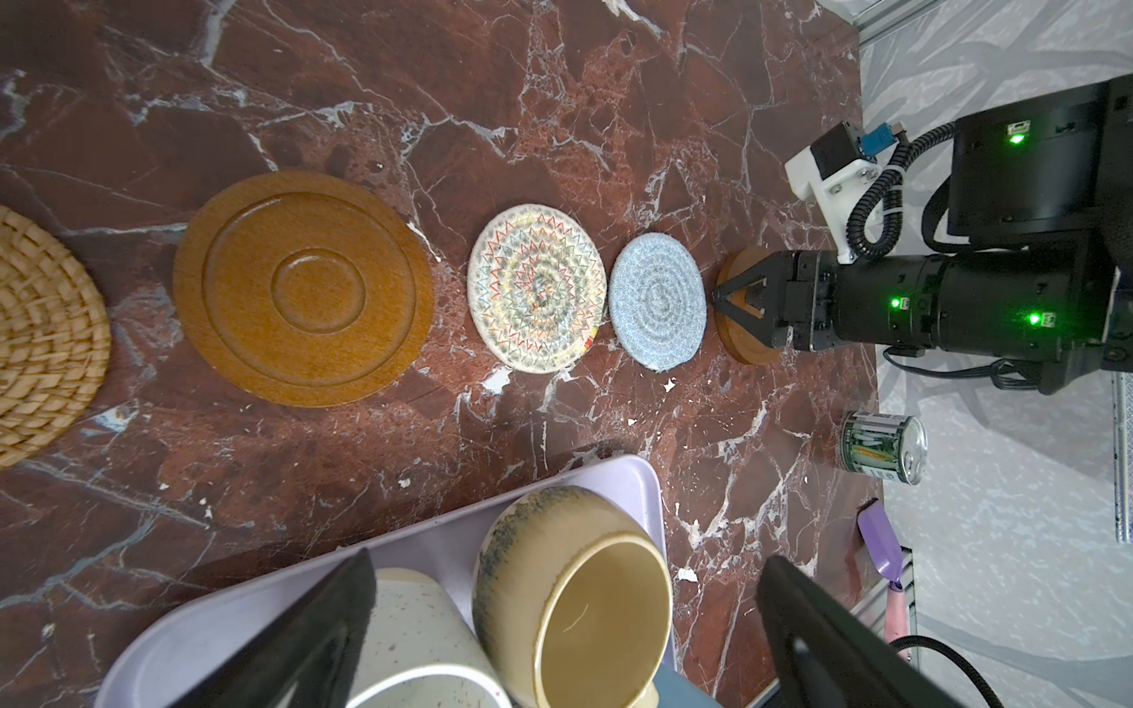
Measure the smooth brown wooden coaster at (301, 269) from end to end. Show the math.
True size ~ 10.7 cm
Endpoints: (257, 395), (349, 184)
Size in pixels = sqrt((349 - 257)**2 + (395 - 184)**2) = 230 px
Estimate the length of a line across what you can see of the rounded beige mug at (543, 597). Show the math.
True size ~ 10.5 cm
Endpoints: (472, 597), (672, 597)
Size in pixels = 672 - 472 = 200 px
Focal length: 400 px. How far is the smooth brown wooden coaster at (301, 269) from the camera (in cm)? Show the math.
Distance from the camera = focal length * true size / size in pixels = 400 * 10.7 / 230 = 18.6 cm
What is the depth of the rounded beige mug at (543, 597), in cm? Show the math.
Distance from the camera = focal length * true size / size in pixels = 400 * 10.5 / 200 = 21.0 cm
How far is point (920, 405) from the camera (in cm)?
57.9
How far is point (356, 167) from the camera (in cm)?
21.7
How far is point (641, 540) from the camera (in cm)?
20.1
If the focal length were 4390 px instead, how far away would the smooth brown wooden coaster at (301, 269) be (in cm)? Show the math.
Distance from the camera = focal length * true size / size in pixels = 4390 * 10.7 / 230 = 204.2 cm
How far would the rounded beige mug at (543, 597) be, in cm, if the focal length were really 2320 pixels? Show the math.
Distance from the camera = focal length * true size / size in pixels = 2320 * 10.5 / 200 = 121.8 cm
